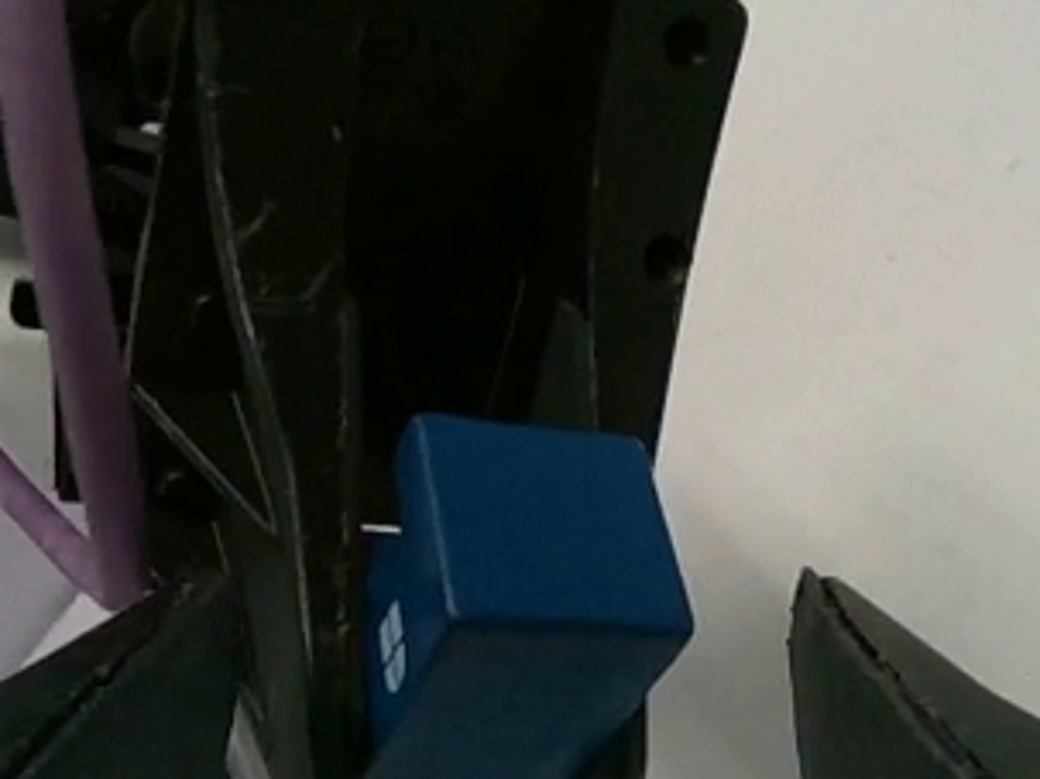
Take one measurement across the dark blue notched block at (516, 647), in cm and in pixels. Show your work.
True size ≈ 3.4 cm
Endpoints: (372, 624), (664, 671)
Size in pixels = √((664 − 372)² + (671 − 624)²) = 296 px
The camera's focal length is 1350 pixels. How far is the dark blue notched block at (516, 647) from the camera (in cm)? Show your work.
Distance from the camera = focal length × true size ÷ size in pixels = 1350 × 3.4 ÷ 296 = 15.5 cm
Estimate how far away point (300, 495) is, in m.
0.166
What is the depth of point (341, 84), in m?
0.179
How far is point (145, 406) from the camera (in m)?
0.200
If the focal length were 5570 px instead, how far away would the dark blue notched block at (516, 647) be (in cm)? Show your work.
Distance from the camera = focal length × true size ÷ size in pixels = 5570 × 3.4 ÷ 296 = 64.0 cm
